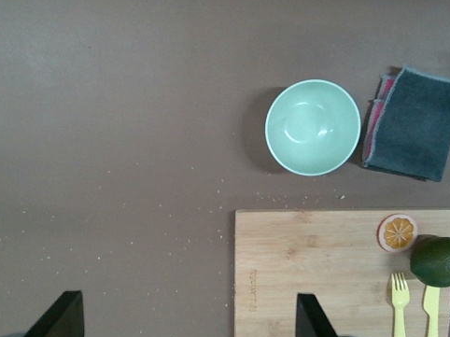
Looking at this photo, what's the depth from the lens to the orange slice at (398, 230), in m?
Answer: 0.513 m
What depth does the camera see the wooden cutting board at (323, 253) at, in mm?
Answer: 521 mm
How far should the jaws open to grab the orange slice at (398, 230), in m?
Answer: 0.058 m
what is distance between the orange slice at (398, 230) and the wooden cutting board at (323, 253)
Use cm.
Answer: 11.1 cm
